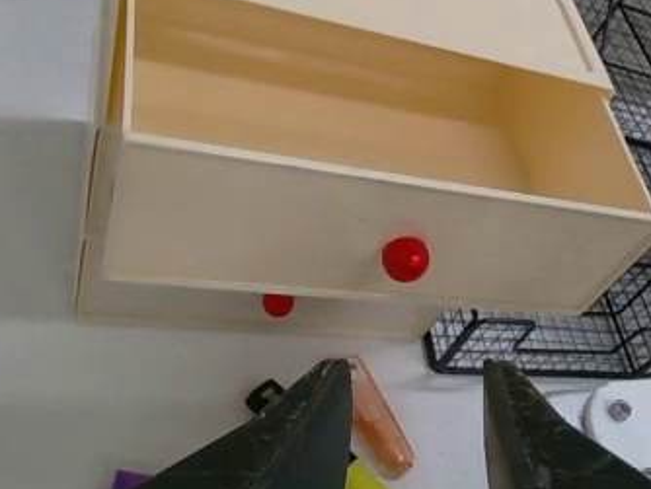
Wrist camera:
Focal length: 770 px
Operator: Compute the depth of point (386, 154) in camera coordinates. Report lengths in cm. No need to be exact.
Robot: Approx. 38 cm.
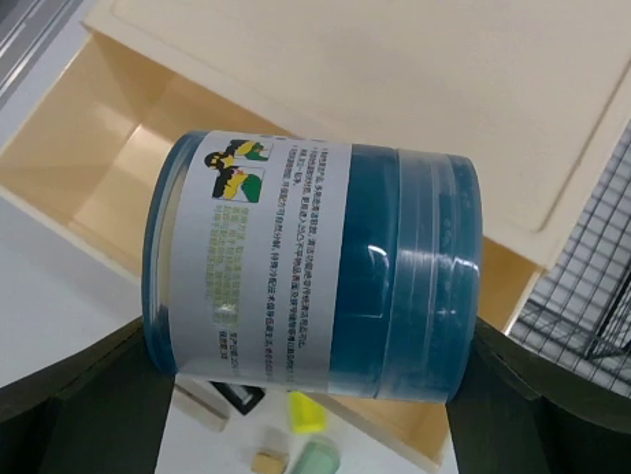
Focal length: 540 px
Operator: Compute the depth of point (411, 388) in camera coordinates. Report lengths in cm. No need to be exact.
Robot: Approx. 12 cm.
